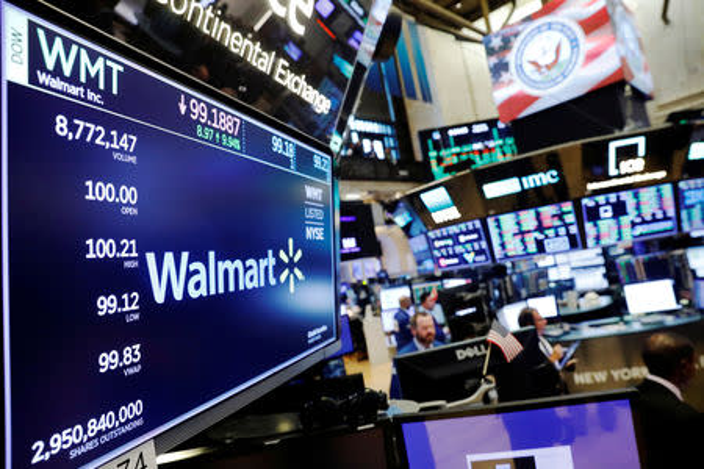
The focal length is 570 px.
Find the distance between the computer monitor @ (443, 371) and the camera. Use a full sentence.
Looking through the camera, the computer monitor @ (443, 371) is about 2.57 metres away.
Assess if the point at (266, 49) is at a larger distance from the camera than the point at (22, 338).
yes
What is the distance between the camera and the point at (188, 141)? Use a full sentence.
In camera coordinates, the point at (188, 141) has a depth of 1.63 metres.
